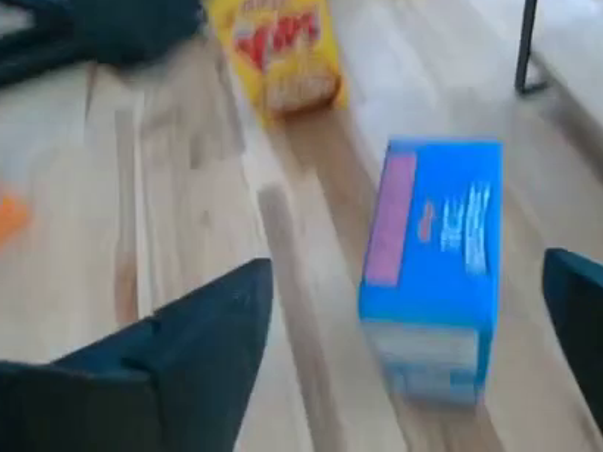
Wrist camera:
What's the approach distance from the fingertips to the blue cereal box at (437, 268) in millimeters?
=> 38
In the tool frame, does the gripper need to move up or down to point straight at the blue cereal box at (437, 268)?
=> down
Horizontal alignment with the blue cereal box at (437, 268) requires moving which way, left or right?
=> right
